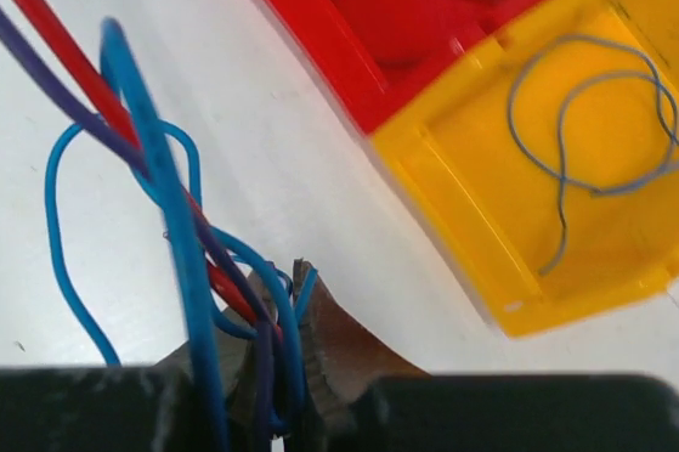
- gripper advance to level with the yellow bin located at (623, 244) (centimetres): 5.5
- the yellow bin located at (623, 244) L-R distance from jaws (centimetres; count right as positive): 15.6
